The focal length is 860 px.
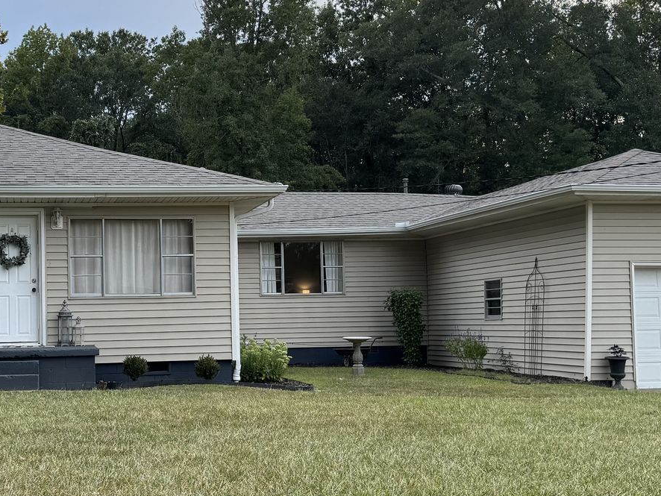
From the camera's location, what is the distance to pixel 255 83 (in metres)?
29.1

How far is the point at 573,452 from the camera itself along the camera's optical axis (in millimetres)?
6070

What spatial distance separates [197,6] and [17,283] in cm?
2239

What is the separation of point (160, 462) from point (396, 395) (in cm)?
548

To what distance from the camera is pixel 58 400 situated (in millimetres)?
8962

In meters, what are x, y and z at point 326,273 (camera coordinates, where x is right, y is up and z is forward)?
(-0.12, -0.50, 16.97)

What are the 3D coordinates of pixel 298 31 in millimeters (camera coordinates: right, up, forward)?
(-1248, 7721, 31130)

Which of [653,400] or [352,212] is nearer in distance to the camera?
[653,400]

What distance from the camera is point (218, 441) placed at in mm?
6156

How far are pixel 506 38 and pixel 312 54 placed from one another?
6810 millimetres

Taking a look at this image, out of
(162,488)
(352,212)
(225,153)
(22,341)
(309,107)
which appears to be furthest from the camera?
(309,107)

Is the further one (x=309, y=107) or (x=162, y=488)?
(x=309, y=107)

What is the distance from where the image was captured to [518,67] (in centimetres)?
3061

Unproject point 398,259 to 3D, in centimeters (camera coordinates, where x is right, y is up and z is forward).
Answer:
(128, -23, 1751)

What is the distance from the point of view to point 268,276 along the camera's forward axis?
654 inches

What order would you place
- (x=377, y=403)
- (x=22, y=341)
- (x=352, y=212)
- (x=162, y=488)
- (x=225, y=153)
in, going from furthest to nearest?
(x=225, y=153) > (x=352, y=212) > (x=22, y=341) > (x=377, y=403) > (x=162, y=488)

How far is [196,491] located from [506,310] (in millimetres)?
11077

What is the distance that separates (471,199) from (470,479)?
532 inches

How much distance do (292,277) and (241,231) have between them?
1.53m

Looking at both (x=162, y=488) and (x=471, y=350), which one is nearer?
(x=162, y=488)

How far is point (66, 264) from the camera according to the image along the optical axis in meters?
11.7

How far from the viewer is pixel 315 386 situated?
38.8ft

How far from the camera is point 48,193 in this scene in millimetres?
11078
